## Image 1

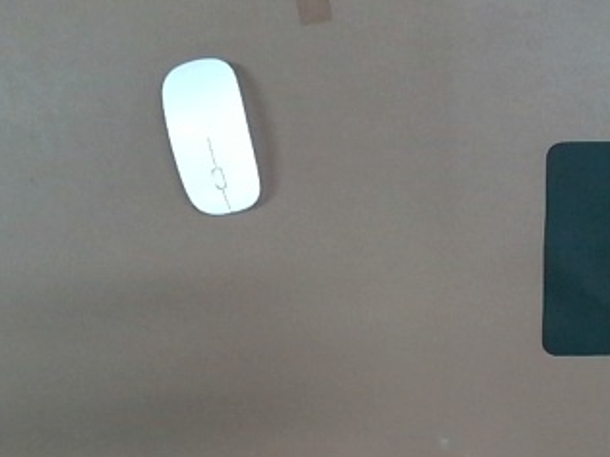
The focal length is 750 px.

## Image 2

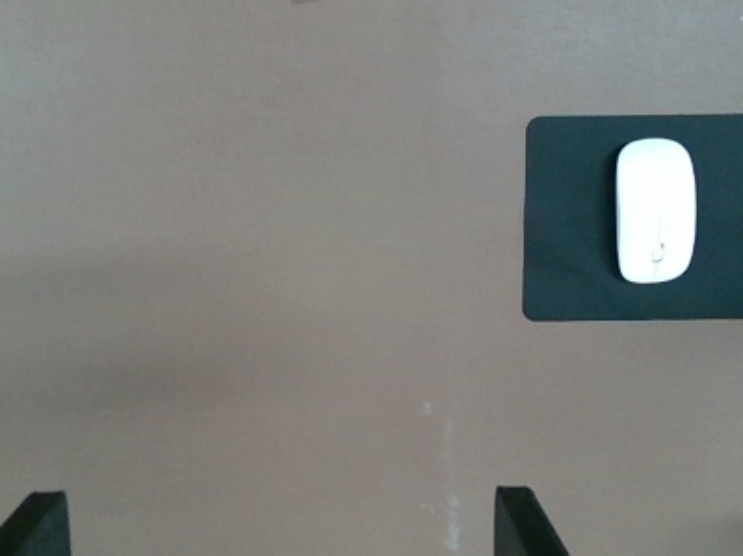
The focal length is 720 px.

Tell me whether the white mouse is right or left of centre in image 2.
right
